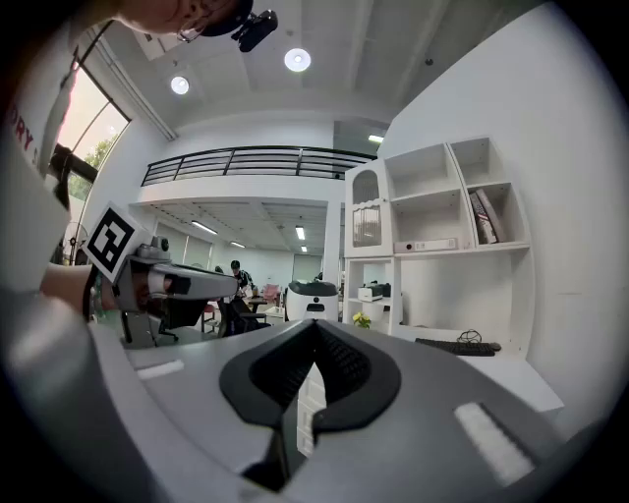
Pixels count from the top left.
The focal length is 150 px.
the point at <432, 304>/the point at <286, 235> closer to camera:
the point at <432, 304>
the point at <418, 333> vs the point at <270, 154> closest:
the point at <418, 333>
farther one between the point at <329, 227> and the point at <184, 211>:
the point at <184, 211>
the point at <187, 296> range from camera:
0.1 metres
